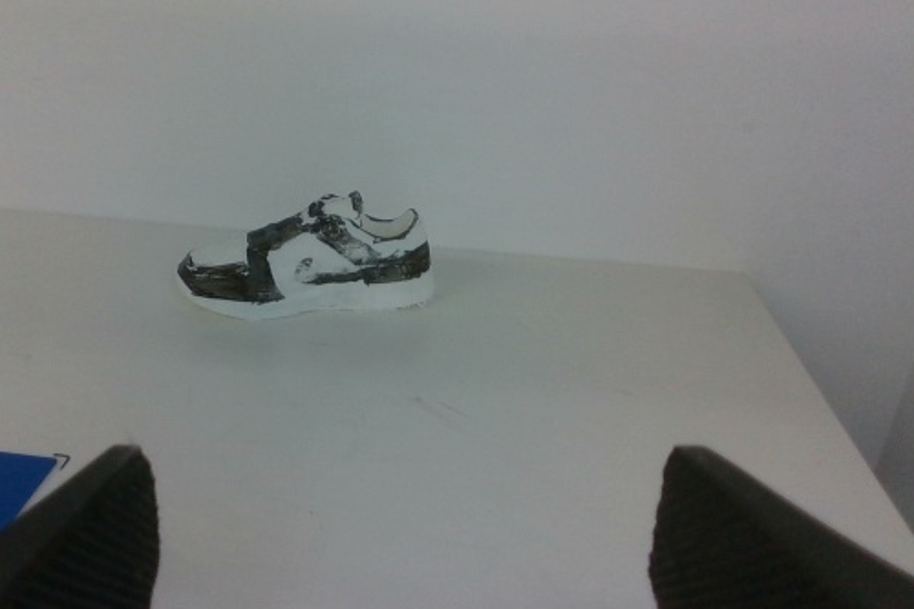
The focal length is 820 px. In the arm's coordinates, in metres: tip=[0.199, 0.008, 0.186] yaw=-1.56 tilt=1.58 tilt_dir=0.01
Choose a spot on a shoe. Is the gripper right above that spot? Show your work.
Shoe: pixel (309, 260)
Where the gripper would land: below the image
Gap right in the image ≈ -0.043 m
Gap up in the image ≈ 0.397 m
Image right, in the arm's axes = (cos(yaw), sin(yaw)) = (cos(-1.56), sin(-1.56)) = (0.011, -1.000)
Image up, in the arm's axes = (-sin(yaw), cos(yaw)) = (1.000, 0.011)
Move = gap right × image right + gap up × image up = -0.043 × (0.011, -1.000) + 0.397 × (1.000, 0.011) = (0.397, 0.047) m
Target = tip + move = (0.199, 0.008) + (0.397, 0.047) = (0.596, 0.055) m
Distance to move = √(0.397² + 0.047²) = 0.400 m
Lined up (within 0.02 m)? 0.400 ≥ 0.02, so no
